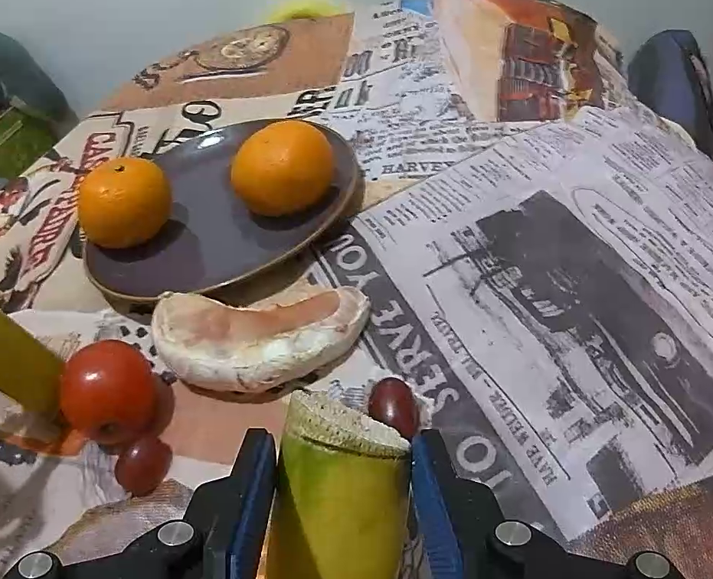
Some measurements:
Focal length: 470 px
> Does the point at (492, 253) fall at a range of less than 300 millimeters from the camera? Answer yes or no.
Yes
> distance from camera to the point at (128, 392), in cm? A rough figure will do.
19 centimeters
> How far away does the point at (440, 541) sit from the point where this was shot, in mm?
79 millimeters
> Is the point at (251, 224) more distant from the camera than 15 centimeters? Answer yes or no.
Yes
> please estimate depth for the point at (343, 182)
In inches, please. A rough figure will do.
11 inches
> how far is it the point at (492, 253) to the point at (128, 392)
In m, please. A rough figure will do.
0.19 meters
